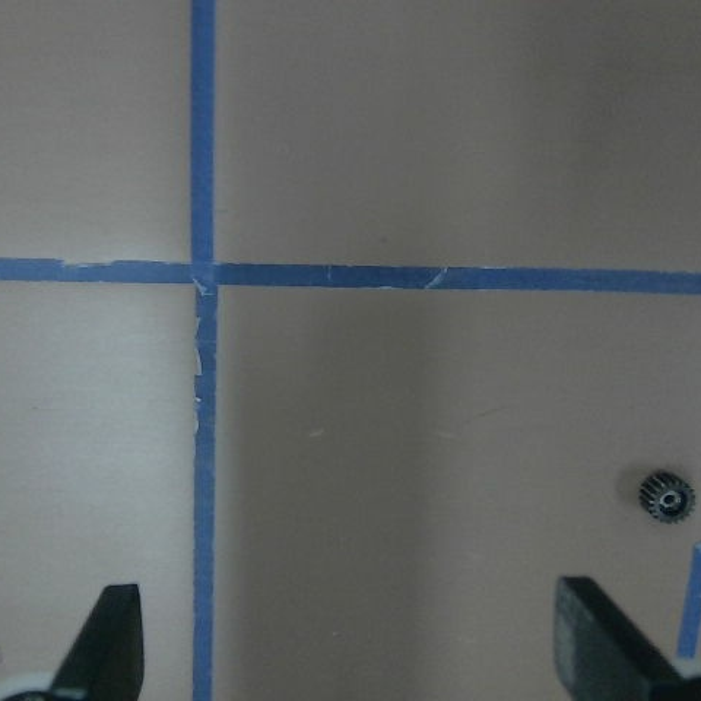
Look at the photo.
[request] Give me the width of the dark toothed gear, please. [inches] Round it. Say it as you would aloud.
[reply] One inch.
